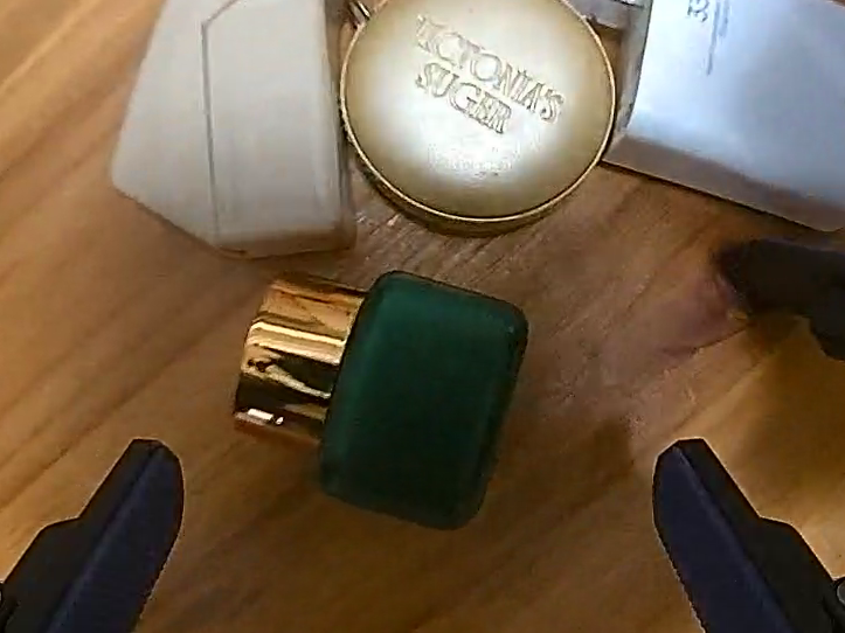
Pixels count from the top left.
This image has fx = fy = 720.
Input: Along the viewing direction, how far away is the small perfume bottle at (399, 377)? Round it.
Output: I'd say 10 centimeters.
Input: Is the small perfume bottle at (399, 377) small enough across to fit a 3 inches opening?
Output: Yes
